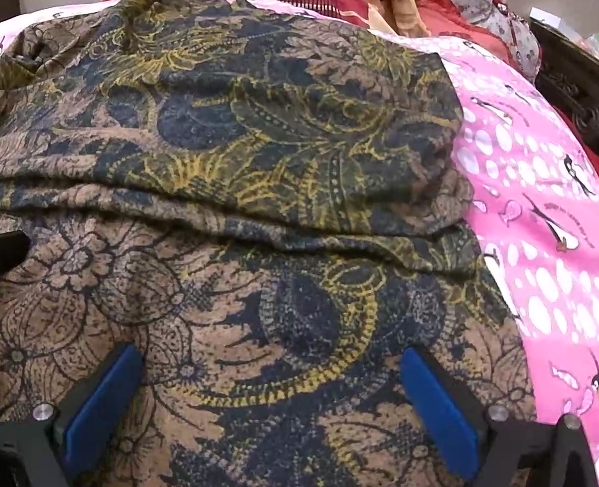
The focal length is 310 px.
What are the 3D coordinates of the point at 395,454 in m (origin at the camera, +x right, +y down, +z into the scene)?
(0.033, 0.067, 0.080)

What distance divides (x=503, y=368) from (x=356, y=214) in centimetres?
9.3

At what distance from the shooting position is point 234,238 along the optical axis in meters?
0.124

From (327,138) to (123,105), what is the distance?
0.402 ft

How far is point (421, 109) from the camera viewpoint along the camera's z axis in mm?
191

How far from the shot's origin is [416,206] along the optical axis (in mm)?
141

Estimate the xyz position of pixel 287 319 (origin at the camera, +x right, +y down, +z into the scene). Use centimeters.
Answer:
(-0.4, 2.7, 10.8)

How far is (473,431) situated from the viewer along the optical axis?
0.059 metres

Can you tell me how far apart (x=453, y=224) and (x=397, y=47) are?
0.192m

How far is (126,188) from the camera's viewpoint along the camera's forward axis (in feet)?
0.388

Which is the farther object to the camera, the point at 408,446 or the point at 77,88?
the point at 77,88

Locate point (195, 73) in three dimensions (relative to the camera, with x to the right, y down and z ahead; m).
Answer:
(-0.063, -0.108, 0.167)

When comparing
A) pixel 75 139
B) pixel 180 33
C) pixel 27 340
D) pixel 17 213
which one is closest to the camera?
pixel 27 340

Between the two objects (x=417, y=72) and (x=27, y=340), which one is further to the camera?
(x=417, y=72)

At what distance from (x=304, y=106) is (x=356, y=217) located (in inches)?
2.98

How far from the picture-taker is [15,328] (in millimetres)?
76

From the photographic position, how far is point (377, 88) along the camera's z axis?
0.183 m

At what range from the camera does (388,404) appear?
3.61 inches

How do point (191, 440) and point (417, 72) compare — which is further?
point (417, 72)

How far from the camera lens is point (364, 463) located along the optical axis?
0.255 feet

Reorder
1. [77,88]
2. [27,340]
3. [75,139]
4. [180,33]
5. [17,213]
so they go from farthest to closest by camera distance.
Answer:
[180,33], [77,88], [75,139], [17,213], [27,340]

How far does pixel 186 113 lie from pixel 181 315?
11.0cm

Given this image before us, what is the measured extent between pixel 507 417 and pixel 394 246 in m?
0.083
